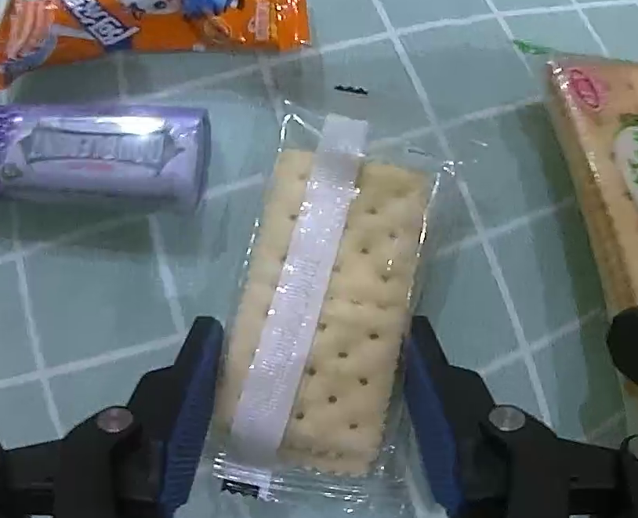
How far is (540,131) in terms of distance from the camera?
0.15 metres

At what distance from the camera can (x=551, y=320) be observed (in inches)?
5.46

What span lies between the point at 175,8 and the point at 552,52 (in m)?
0.14

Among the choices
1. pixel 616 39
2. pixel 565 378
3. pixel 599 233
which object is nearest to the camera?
pixel 599 233

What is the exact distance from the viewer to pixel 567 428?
133mm

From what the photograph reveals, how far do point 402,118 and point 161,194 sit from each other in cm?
7.8

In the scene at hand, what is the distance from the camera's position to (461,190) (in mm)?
144

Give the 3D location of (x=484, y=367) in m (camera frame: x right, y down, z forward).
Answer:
(0.049, 0.033, 0.135)

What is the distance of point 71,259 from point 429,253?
10.6 centimetres

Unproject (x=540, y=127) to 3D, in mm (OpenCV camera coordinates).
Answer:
(78, -44, 151)

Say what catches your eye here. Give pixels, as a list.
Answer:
- clear cracker pack [331, 302]

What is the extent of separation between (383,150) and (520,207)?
0.05 meters

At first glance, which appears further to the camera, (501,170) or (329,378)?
(501,170)

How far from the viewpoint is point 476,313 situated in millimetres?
137

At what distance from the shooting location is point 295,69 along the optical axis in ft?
0.48

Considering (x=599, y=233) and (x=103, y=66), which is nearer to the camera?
(x=599, y=233)

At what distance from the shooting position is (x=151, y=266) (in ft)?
0.43

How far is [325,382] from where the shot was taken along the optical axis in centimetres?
12.0
